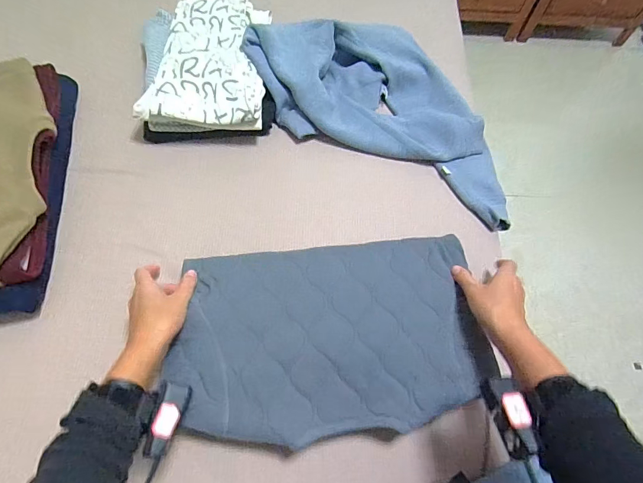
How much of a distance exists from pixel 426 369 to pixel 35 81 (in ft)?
2.340

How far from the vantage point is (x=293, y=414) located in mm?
441

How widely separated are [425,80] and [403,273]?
382mm

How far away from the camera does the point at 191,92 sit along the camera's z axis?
0.614m

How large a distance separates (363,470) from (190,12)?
2.503 feet

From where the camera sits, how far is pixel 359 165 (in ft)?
2.172

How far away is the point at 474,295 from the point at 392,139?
0.304m

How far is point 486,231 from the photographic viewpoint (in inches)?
23.81

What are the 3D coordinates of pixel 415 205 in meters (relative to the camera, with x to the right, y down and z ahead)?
(0.160, -0.062, 0.647)

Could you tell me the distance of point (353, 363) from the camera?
47.1cm

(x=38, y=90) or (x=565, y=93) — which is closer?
(x=38, y=90)

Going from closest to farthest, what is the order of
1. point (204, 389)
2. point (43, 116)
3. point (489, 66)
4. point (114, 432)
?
point (114, 432), point (204, 389), point (43, 116), point (489, 66)

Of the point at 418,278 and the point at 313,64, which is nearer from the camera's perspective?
the point at 418,278

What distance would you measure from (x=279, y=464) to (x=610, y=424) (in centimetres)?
35.1

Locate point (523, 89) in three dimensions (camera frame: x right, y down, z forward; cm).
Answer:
(90.3, -67.9, 170.0)

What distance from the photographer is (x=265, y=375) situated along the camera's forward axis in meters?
0.455

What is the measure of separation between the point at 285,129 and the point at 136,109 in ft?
0.775

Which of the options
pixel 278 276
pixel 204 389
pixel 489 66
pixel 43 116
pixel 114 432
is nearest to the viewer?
pixel 114 432

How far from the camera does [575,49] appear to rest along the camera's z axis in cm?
152.9

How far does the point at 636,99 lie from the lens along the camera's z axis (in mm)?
1466

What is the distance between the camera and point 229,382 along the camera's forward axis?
0.450 m

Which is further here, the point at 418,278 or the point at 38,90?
the point at 38,90

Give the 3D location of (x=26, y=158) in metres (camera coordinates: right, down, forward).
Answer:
(-0.415, -0.116, 0.537)
